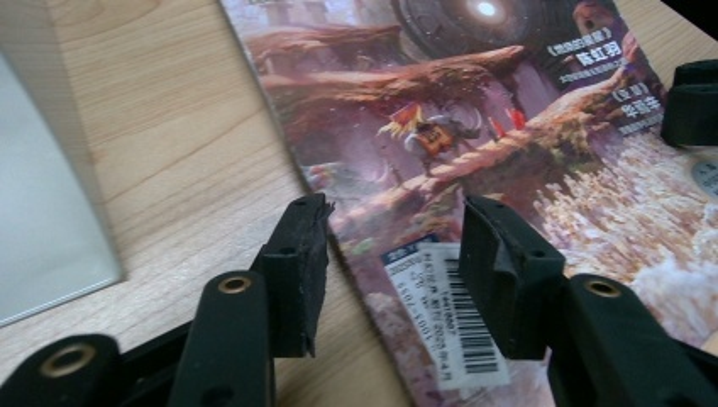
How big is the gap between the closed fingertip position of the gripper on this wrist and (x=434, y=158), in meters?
0.027

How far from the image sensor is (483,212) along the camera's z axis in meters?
0.085

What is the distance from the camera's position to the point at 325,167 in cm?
10.6

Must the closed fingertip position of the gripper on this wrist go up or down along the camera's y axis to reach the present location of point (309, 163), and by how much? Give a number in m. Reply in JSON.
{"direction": "up", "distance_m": 0.019}

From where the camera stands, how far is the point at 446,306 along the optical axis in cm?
9.3

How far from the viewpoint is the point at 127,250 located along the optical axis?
9.9 centimetres

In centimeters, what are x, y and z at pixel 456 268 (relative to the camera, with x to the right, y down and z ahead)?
(2.6, 1.7, 9.7)

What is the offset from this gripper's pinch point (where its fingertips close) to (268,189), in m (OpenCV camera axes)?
(-0.039, -0.012, 0.004)

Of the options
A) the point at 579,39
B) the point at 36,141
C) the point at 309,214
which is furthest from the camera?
the point at 579,39

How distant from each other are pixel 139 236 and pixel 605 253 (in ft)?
0.460

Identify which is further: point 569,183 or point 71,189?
point 569,183

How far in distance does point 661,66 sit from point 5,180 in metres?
0.296

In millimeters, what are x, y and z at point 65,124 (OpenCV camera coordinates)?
(-90, -24, 112)

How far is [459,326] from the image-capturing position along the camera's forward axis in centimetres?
9.1

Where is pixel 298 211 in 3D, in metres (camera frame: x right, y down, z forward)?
(-0.014, 0.002, 0.087)

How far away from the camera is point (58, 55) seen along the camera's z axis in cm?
12.5

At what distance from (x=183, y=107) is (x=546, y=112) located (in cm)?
14.2

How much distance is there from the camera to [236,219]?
0.362ft

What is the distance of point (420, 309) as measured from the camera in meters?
0.092

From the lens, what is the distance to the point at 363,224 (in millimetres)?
99

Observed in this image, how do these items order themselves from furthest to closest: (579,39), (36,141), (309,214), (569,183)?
1. (579,39)
2. (569,183)
3. (36,141)
4. (309,214)

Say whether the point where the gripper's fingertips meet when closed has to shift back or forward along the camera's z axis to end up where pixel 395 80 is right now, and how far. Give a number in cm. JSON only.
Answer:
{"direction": "forward", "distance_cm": 2.5}

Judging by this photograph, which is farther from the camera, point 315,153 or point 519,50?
point 519,50

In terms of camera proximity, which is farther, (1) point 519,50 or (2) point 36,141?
(1) point 519,50

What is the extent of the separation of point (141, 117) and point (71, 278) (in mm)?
55

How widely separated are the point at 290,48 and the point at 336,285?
0.086 metres

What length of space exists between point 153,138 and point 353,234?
7.4cm
